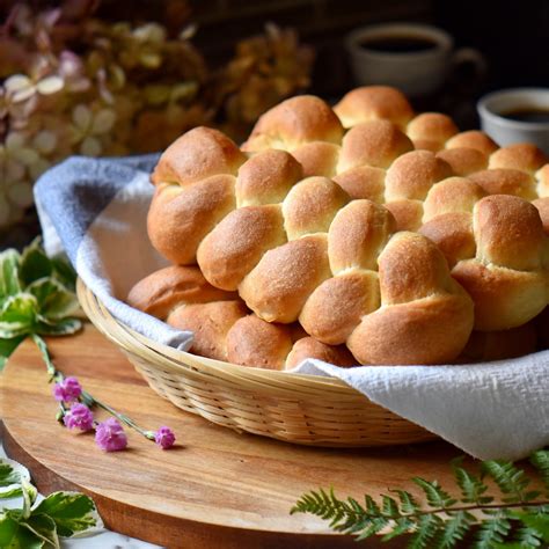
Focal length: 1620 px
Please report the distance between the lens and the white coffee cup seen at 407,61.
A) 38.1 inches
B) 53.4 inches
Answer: B) 53.4 inches
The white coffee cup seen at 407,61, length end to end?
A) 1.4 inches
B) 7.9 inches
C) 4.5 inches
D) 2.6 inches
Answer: C) 4.5 inches
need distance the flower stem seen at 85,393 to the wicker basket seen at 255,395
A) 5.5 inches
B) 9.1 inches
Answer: A) 5.5 inches
